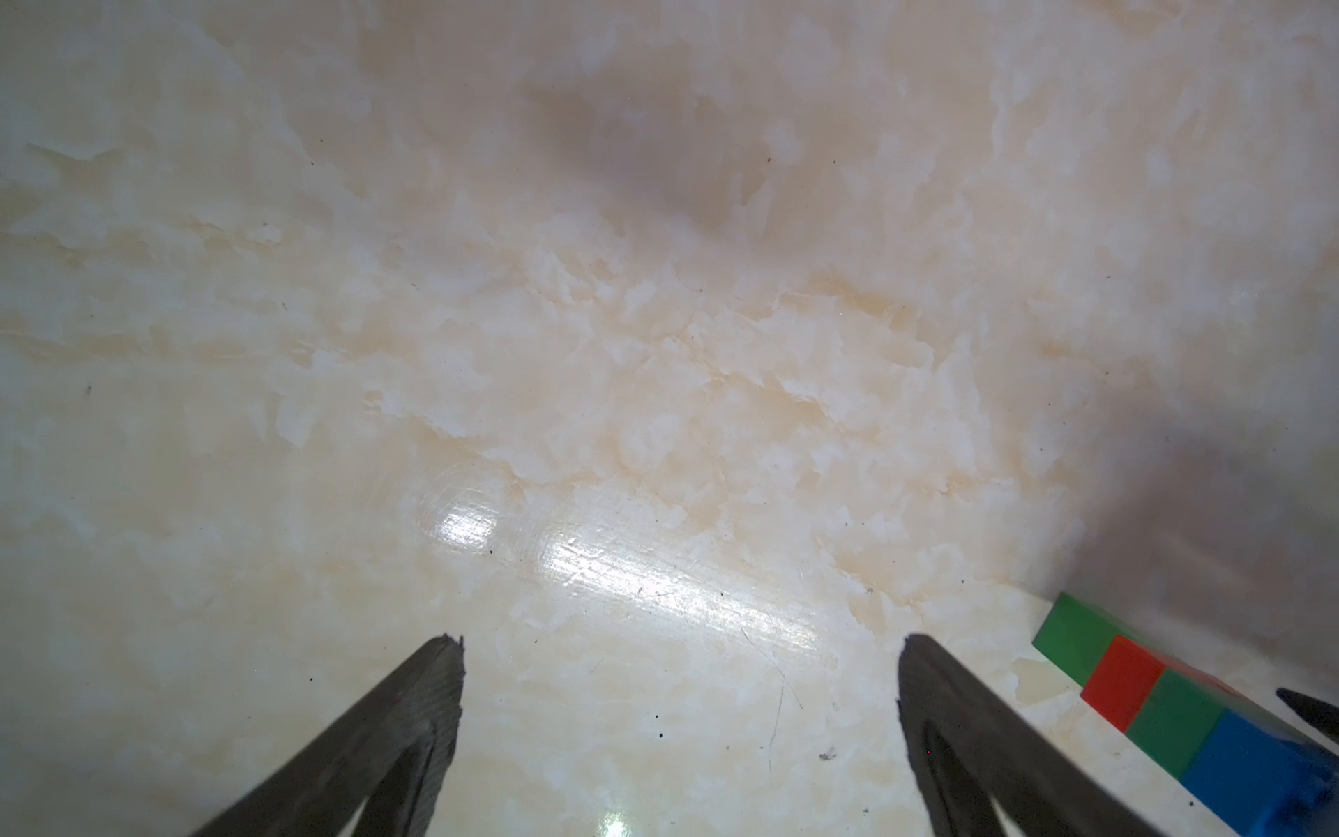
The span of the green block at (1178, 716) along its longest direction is 3 cm.
